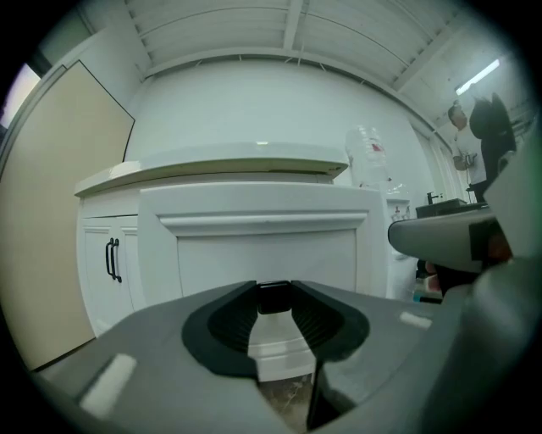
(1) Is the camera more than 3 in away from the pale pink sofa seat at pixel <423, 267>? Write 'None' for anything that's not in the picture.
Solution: None
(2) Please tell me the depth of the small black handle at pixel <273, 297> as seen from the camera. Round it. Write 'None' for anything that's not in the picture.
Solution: It's roughly 4 in from the lens.
